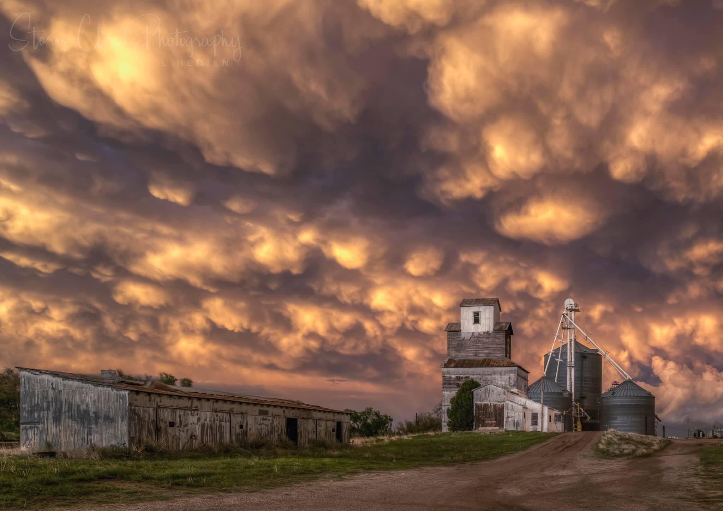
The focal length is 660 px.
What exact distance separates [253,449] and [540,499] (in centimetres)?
1982

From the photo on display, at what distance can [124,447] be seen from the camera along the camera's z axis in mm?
28438

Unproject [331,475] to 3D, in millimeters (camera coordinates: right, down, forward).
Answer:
(-1100, 8104, 24250)

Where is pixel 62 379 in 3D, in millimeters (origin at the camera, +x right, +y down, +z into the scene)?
(-13973, 5819, 30750)

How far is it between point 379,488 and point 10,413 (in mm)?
45318

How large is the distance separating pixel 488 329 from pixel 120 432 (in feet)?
174

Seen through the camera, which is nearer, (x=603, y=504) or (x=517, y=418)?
(x=603, y=504)

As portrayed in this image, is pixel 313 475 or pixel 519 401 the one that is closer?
pixel 313 475

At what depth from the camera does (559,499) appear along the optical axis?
18.2 m

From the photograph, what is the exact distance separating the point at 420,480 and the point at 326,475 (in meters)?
3.51

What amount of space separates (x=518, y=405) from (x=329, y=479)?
4179 cm

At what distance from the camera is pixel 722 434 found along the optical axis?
69.6 meters

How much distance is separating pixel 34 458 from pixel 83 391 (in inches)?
181

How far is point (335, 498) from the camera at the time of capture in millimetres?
17875

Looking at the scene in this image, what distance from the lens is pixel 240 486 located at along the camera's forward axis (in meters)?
20.2

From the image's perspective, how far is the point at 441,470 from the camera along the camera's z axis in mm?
27297

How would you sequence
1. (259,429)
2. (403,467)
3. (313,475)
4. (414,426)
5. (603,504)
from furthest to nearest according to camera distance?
1. (414,426)
2. (259,429)
3. (403,467)
4. (313,475)
5. (603,504)

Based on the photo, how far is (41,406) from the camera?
30.9 metres

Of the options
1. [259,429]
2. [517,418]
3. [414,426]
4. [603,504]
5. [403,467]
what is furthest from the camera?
[414,426]

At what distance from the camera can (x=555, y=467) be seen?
28.3 meters

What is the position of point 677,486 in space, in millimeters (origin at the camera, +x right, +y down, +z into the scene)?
(10260, 7510, 21344)

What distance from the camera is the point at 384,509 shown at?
1611 cm

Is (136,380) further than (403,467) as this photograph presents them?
Yes
